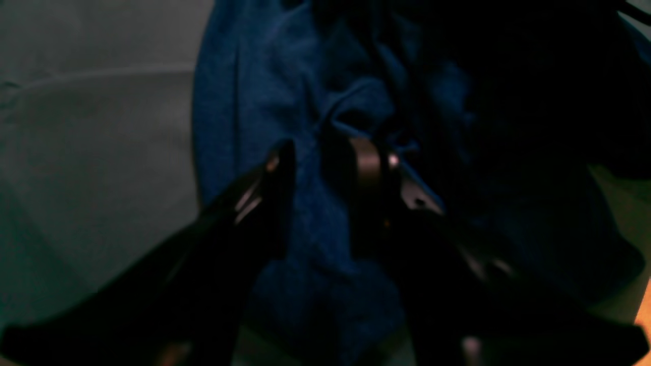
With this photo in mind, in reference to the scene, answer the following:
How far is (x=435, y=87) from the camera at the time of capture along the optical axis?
16.7cm

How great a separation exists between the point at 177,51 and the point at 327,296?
0.20 m

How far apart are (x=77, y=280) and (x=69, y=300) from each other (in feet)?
0.03

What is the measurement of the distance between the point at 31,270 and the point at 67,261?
20 mm

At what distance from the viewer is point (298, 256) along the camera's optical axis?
0.14 m

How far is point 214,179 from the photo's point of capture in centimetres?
16.4

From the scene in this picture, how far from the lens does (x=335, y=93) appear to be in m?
0.17

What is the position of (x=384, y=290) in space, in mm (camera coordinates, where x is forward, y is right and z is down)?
(144, 28, 54)

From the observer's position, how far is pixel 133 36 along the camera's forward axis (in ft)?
0.66

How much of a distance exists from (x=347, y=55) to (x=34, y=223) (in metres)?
0.22

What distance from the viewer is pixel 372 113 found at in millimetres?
166

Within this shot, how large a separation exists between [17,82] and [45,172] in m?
0.08

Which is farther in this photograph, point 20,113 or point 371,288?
point 20,113

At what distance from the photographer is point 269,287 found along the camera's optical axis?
5.61 inches

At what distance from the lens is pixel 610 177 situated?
0.17 m

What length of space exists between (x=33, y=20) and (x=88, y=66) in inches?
2.65

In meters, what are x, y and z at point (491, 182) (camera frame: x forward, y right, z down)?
(0.158, 0.092, -0.002)

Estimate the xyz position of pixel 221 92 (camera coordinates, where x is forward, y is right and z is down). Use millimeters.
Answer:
(176, -70, -60)

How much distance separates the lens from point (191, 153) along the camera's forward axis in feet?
0.58

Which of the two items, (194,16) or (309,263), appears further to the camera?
(194,16)

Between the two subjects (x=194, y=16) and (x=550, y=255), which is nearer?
(x=550, y=255)
